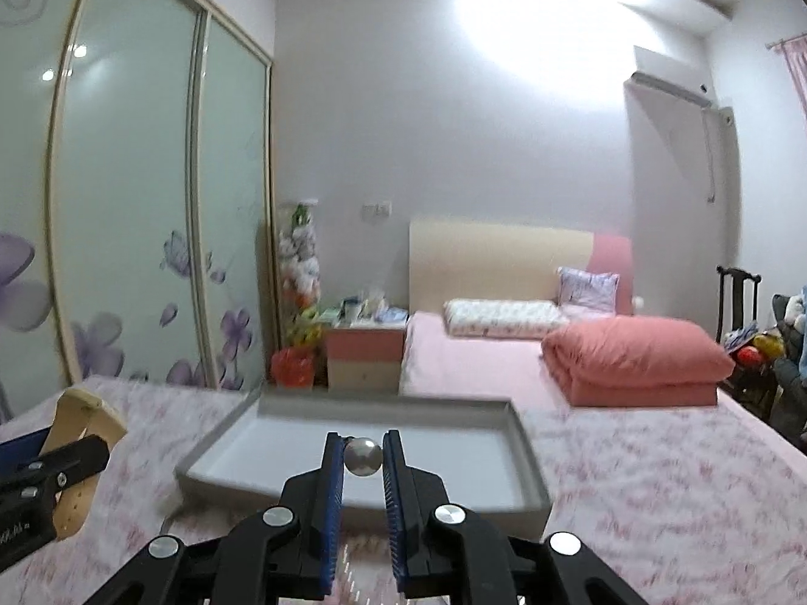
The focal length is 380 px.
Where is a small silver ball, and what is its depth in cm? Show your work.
Location: (363, 456)
Edge pixels: (363, 437), (363, 476)
Size in the image = 476 - 437 = 39 px
Physical size ≈ 1.3 cm
Distance = focal length · physical size / size in the image = 380 · 1.3 / 39 = 12.7 cm
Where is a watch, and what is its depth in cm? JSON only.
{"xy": [87, 413], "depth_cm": 14.6}
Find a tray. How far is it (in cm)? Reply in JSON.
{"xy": [526, 450], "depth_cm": 34.0}
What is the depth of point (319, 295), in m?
2.390
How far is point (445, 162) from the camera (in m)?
2.037
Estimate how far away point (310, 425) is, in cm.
45.3
